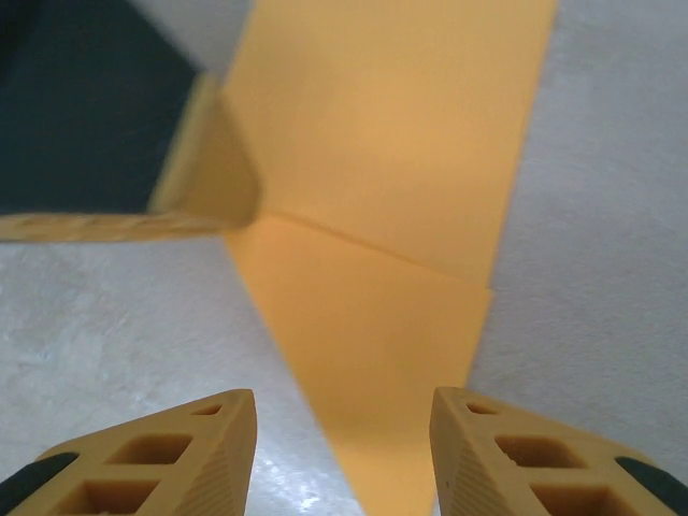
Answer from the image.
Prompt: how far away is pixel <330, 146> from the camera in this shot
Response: about 15.5 cm

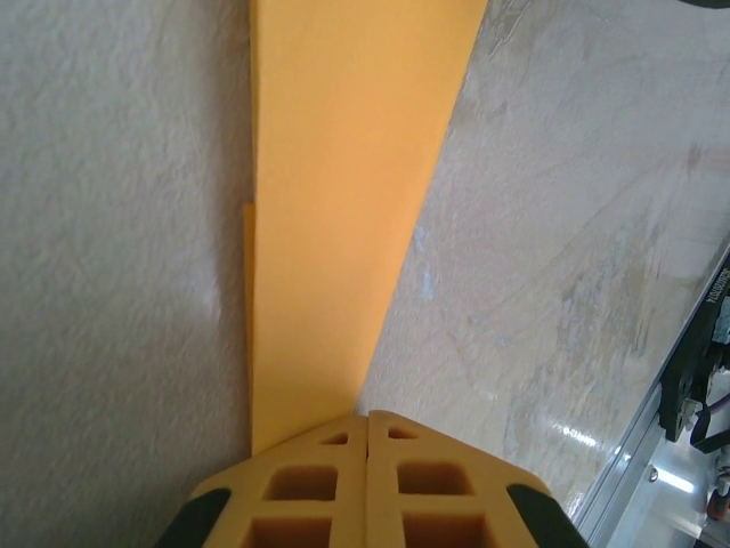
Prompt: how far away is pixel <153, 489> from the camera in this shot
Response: about 6.6 cm

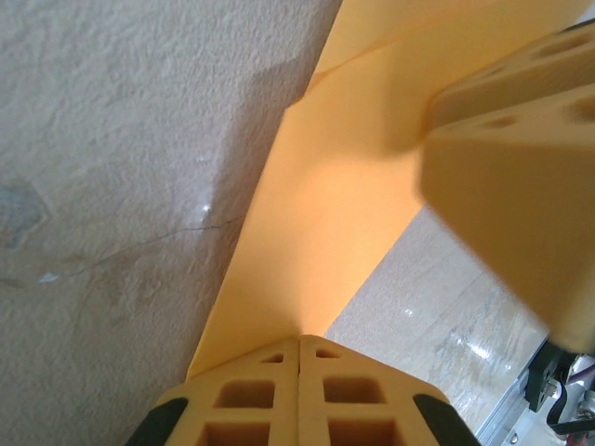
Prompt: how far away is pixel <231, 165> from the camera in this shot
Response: about 6.7 cm

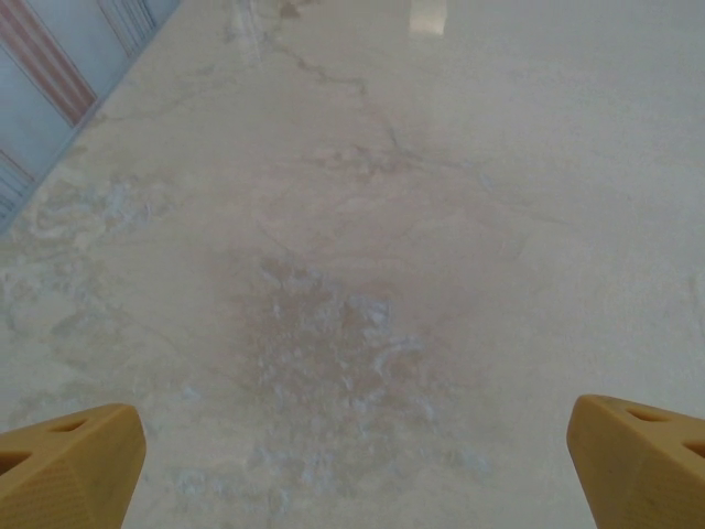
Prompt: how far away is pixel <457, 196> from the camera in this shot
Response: about 24.1 cm

